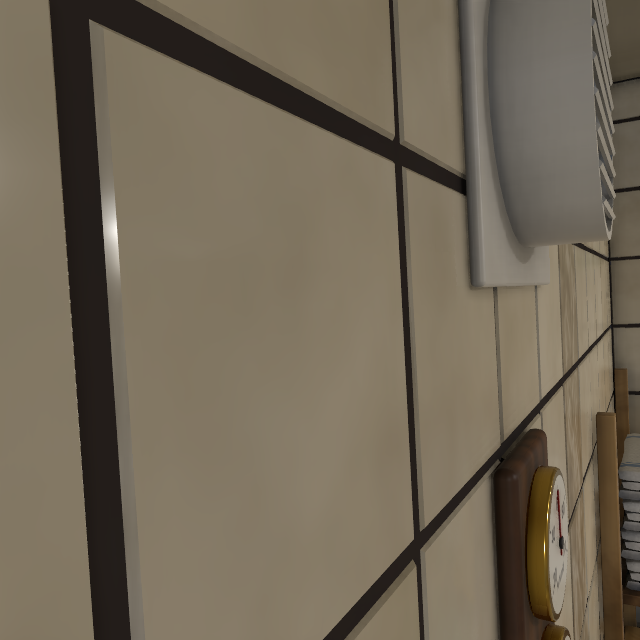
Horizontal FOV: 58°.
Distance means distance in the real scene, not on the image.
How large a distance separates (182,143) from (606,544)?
919mm

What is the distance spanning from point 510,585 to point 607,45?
13.75 inches

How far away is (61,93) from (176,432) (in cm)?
6.2

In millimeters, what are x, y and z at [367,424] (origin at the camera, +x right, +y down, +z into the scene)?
(15, 33, 183)

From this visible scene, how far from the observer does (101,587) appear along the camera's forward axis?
0.315 ft

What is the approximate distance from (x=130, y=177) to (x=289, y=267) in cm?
5.3

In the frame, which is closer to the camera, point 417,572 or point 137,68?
point 137,68

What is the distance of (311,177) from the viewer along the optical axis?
0.157 meters

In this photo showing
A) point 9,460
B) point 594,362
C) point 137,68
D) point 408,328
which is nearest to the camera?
point 9,460

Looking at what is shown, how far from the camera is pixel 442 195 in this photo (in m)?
0.258

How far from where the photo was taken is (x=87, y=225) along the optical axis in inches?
3.77

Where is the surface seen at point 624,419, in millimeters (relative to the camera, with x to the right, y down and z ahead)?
(665, 217, 1256)

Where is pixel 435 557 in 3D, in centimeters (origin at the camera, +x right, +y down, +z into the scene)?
(4.7, 9.7, 23.5)

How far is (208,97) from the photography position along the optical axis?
0.121 metres

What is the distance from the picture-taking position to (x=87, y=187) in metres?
0.096

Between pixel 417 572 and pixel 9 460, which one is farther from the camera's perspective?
pixel 417 572

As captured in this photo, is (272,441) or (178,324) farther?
(272,441)

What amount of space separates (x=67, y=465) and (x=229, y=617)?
5.5 centimetres

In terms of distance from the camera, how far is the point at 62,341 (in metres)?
0.089

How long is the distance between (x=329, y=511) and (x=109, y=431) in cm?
8.0

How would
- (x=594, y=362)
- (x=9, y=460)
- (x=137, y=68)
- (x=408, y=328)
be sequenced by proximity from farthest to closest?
(x=594, y=362), (x=408, y=328), (x=137, y=68), (x=9, y=460)

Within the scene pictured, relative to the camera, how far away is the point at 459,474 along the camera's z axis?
0.266 meters

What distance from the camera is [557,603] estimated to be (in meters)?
0.339
